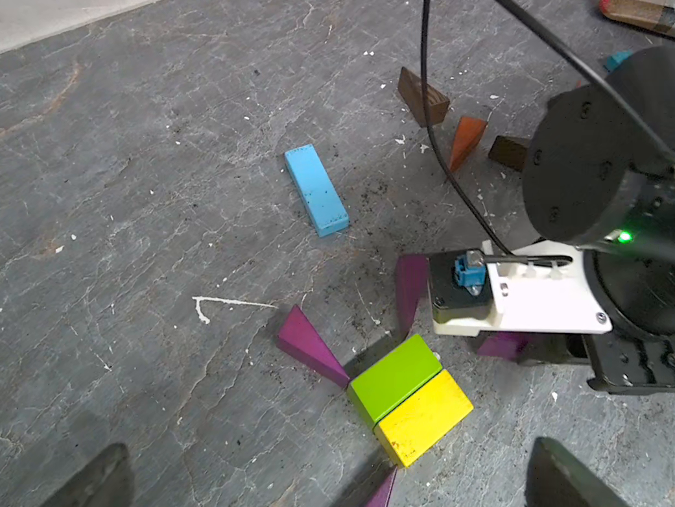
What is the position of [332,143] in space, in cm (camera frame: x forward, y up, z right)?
(42.8, 10.4, -0.6)

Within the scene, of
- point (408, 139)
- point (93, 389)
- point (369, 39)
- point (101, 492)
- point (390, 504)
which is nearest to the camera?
point (101, 492)

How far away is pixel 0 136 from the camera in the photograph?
410 millimetres

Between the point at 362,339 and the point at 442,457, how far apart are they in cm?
9.3

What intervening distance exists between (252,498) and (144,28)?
475mm

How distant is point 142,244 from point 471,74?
1.262 feet

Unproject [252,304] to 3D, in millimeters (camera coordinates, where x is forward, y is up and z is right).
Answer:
(350, -37, -69)

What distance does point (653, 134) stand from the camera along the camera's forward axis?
13.2cm

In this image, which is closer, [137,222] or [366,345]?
[366,345]

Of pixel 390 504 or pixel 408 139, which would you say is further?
pixel 408 139

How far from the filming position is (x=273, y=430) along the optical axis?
0.311 meters

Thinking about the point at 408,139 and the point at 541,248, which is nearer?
the point at 541,248

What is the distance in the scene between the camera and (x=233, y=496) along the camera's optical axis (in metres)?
0.292

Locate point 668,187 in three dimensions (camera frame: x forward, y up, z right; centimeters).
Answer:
(14.3, 2.1, 10.9)

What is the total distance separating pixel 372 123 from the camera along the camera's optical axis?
442 millimetres

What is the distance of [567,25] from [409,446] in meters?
0.514

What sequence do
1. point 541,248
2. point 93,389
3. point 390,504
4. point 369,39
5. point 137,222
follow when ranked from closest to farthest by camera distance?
point 541,248 < point 390,504 < point 93,389 < point 137,222 < point 369,39

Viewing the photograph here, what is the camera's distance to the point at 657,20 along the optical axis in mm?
513

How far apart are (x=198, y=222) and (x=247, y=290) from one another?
76mm

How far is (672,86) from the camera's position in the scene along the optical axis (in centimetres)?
13.3

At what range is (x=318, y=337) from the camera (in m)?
0.310

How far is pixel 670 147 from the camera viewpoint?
131 mm

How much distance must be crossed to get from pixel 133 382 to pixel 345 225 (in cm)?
20.0
